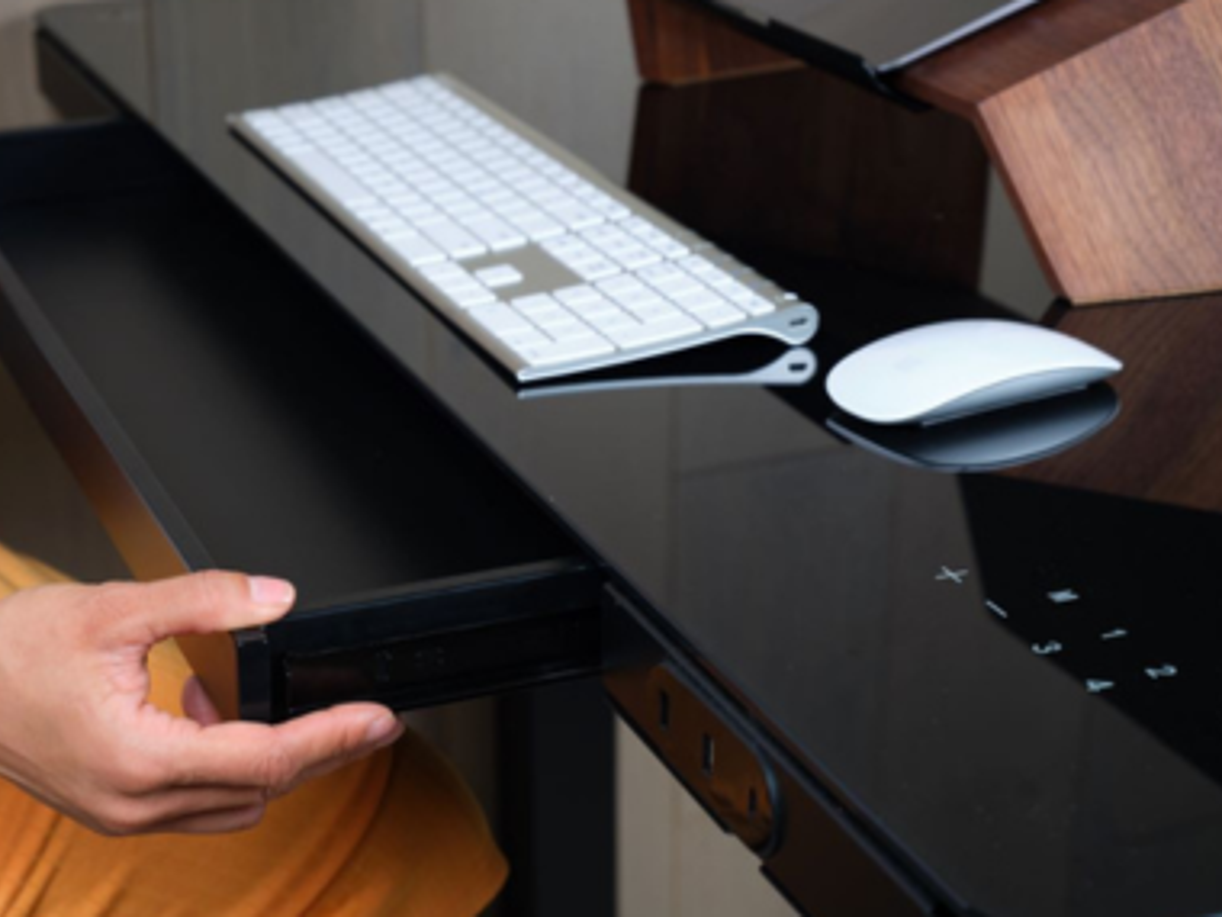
<question>Find the real distance, not the image one, between the pull-out drawer at pixel column 252, row 429 and the white keyboard at pixel column 516, row 233. (Unit: millimetres)</question>
<answer>138 mm</answer>
<question>I want to know how far the point at column 442, row 320 is from the white mouse at pixel column 963, row 371. (Unit: millimetres)</question>
<answer>222 mm</answer>
<question>Say how far the point at column 1175, row 181 is from the point at column 709, row 484. (Unit: millimetres)</question>
<answer>260 mm</answer>
<question>What's the camera depth reading for the white keyboard? (Unit: millimetres)</question>
<answer>1256 mm</answer>
<question>Does the pull-out drawer at pixel column 252, row 429 sit beyond the 500 mm mark from the camera?</question>
<answer>yes</answer>
<question>Okay, the point at column 992, row 783 versus the white mouse at pixel column 963, row 371: which one's closer to the camera?</question>
<answer>the point at column 992, row 783</answer>
<question>Give me the depth of the point at column 1175, row 181. (Unit: millimetres)</question>
<answer>1184 mm</answer>
